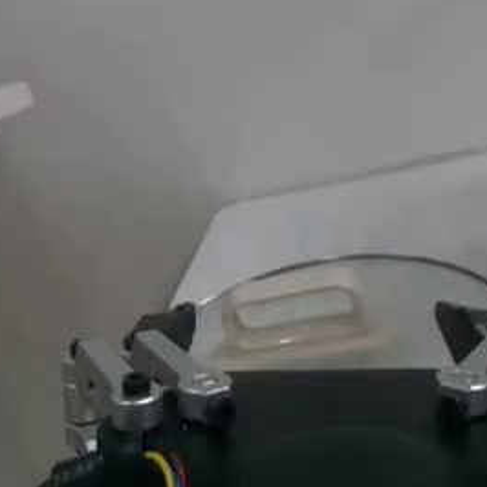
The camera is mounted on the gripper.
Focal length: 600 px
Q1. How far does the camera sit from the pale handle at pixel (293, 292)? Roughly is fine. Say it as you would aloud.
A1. thirty-six centimetres

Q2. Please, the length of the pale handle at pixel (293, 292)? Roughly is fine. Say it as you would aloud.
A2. nine centimetres

